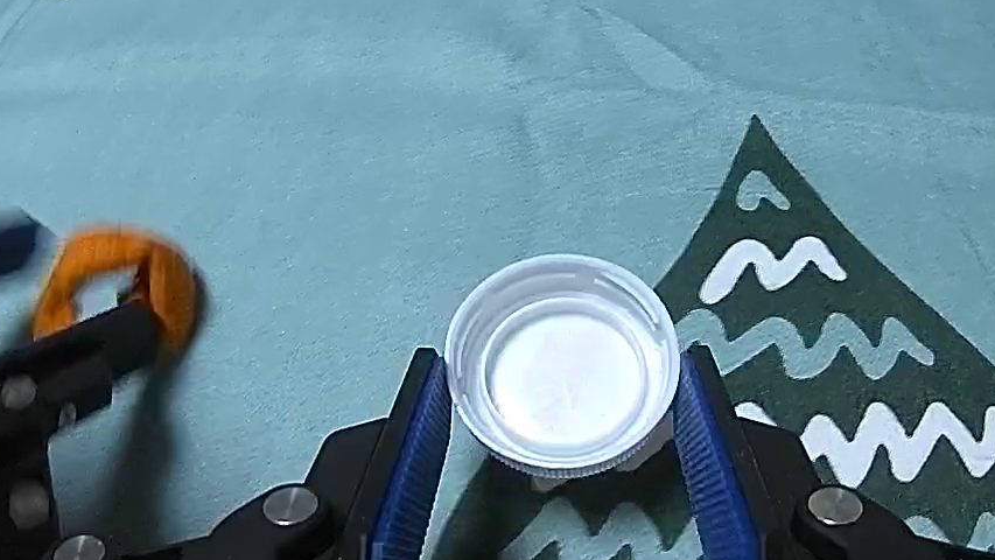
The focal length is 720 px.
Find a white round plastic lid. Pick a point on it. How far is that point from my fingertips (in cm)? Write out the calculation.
Where the fingertips would meet: pixel (564, 400), depth ~ 12.9 cm
White round plastic lid: pixel (563, 345), depth ~ 13.0 cm
Ahead = object depth - fingertip depth = 13.0 - 12.9 = 0.1 cm
Right of the fingertips ~ 0.0 cm
Down from the fingertips ~ -1.0 cm
Distance = sqrt(ahead**2 + right**2 + down**2) = sqrt(0.1**2 + 0.0**2 + (-1.0)**2) = 1.0 cm
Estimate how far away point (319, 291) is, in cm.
16.7
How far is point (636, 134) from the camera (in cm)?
19.5
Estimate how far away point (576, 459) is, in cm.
11.7
